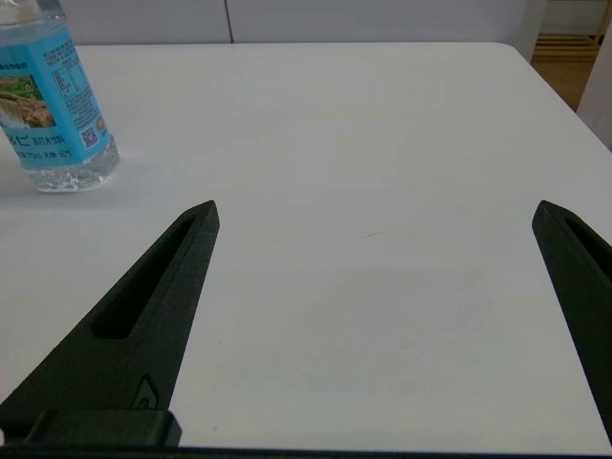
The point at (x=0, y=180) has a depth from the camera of 396 mm.
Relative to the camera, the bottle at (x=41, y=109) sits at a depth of 309 mm.
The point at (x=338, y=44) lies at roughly 574 mm from the camera.
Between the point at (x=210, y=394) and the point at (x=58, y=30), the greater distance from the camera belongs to the point at (x=58, y=30).
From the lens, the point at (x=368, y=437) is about 214 mm away.
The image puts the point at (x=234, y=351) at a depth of 256 mm.
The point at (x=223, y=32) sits 596 mm from the camera.
